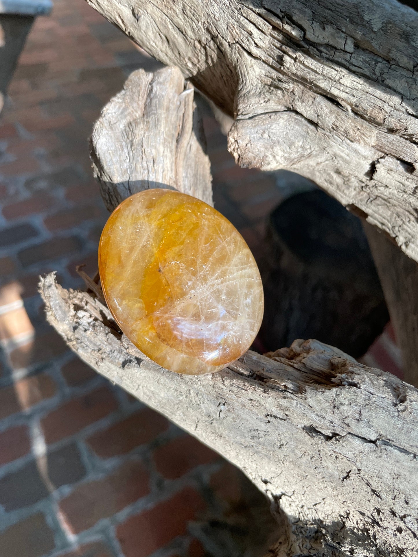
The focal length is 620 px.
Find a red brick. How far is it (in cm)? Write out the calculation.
Pixel: (105, 496)
Edges: (66, 518), (147, 473)
Size in the image = √((147 − 66)² + (518 − 473)²) = 93 px
True size ≈ 18.5 cm
Depth = focal length × true size / size in the image = 620 × 18.5 / 93 = 123.3 cm
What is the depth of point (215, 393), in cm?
94.7
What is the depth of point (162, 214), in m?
0.934
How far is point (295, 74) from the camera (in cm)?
95.7
